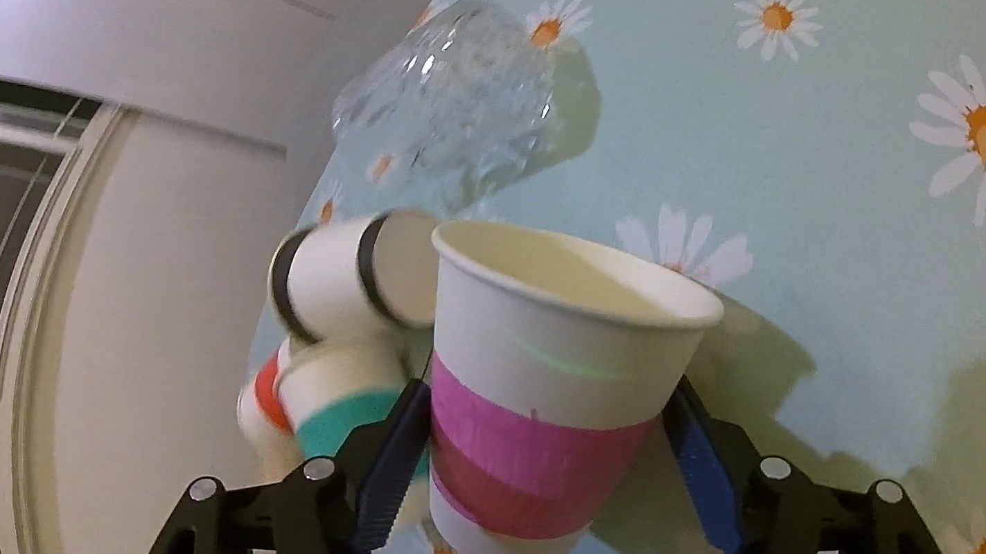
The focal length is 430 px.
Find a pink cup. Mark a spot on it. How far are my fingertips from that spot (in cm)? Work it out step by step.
Where the fingertips would meet: at (547, 396), depth ≈ 12.9 cm
Pink cup: at (566, 343), depth ≈ 7.7 cm
Ahead = object depth − fingertip depth = 7.7 − 12.9 = -5.2 cm
Right of the fingertips ≈ 0.3 cm
Down from the fingertips ≈ -2.5 cm
Distance = √(ahead² + right² + down²) = √((-5.2)² + 0.3² + (-2.5)²) = 5.8 cm
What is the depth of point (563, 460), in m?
0.086
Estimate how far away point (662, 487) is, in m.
0.137
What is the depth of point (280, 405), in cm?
24.4
